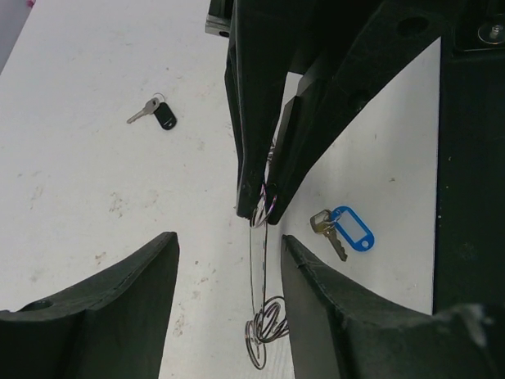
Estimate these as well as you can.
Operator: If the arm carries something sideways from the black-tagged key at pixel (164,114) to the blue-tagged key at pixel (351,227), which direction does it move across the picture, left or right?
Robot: right
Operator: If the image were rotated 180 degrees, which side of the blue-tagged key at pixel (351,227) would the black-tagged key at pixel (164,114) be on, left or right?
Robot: right
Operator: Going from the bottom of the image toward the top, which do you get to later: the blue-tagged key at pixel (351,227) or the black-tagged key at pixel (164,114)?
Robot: the black-tagged key
